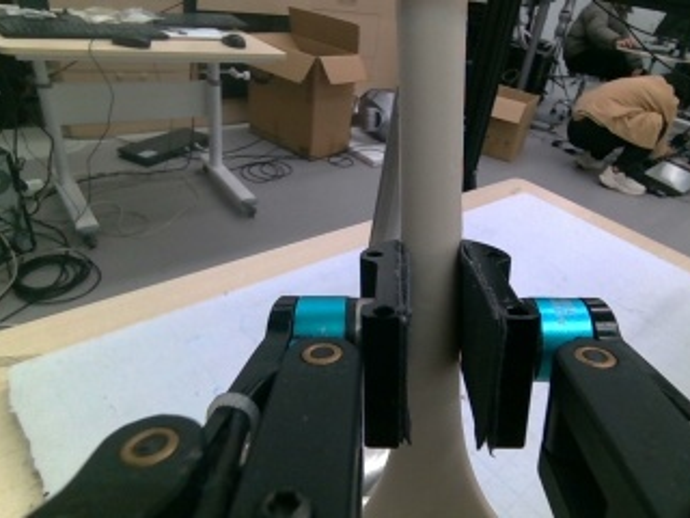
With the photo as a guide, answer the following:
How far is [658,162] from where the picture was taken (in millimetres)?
3167

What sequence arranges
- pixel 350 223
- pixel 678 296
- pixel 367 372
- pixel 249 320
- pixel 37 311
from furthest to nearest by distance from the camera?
pixel 350 223, pixel 37 311, pixel 678 296, pixel 249 320, pixel 367 372

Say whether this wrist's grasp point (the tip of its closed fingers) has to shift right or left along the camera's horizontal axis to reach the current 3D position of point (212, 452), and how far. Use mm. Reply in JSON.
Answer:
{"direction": "left", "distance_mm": 36}

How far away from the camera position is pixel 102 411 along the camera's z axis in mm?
376

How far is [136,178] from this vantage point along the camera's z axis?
6.920 ft

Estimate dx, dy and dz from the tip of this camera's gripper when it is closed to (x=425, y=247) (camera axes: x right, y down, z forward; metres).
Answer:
(-0.001, -0.010, -0.007)

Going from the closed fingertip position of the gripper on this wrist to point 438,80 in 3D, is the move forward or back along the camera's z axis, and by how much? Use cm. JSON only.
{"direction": "back", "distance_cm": 1.7}

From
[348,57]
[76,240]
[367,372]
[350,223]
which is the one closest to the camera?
[367,372]

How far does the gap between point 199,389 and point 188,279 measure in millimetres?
161

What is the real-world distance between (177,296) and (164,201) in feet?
5.21

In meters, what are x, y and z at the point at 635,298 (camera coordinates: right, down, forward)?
(0.388, 0.053, 0.591)

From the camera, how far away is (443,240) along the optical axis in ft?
0.34

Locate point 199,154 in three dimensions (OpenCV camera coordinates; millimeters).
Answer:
(-701, -510, 2349)

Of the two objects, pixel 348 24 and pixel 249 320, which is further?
pixel 348 24

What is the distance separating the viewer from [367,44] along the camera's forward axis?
3088 mm

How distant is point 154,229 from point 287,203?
558mm

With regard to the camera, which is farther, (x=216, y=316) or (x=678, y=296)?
(x=678, y=296)

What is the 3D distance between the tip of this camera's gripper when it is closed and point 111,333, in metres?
0.41

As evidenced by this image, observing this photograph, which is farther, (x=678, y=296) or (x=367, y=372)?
(x=678, y=296)

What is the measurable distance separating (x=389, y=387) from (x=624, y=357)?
0.04m

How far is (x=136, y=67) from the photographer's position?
6.233 feet

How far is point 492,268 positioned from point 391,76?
3501 millimetres

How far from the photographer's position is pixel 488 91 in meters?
1.62

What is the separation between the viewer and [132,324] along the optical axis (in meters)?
0.46

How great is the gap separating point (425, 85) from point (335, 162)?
98.50 inches

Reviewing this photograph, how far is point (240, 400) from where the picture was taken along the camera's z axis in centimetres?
6.7

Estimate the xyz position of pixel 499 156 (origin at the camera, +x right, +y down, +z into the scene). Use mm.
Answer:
(1015, -673, 2992)
